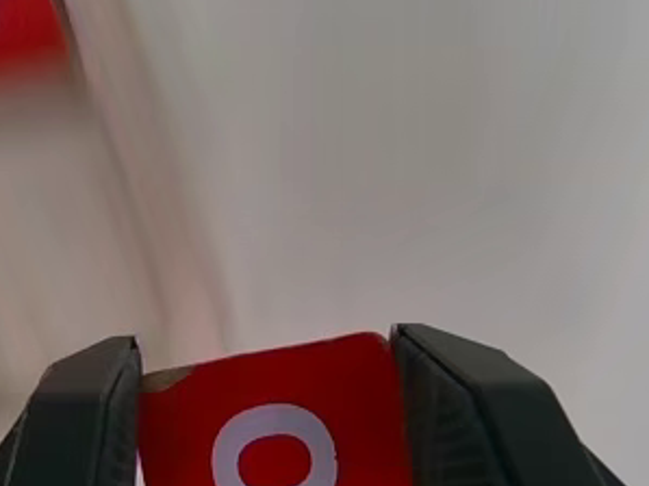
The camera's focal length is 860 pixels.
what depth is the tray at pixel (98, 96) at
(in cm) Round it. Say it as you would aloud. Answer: sixteen centimetres
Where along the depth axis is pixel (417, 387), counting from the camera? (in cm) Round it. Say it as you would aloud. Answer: nine centimetres
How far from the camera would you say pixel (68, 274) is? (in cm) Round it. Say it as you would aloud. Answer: sixteen centimetres
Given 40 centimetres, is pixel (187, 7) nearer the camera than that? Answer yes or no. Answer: yes
